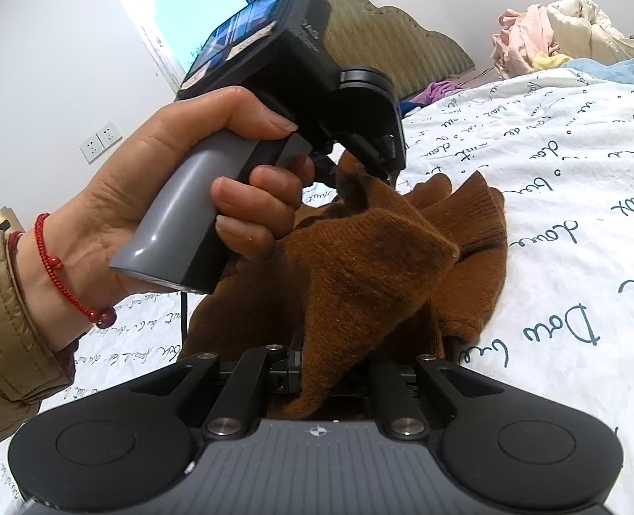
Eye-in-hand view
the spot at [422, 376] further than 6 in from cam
No
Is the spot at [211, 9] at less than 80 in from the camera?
Yes
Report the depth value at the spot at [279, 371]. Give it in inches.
3.6 in
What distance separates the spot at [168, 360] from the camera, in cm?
28.0 cm
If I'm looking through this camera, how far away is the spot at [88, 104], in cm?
95.1 cm
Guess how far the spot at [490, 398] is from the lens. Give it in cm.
6.0 cm
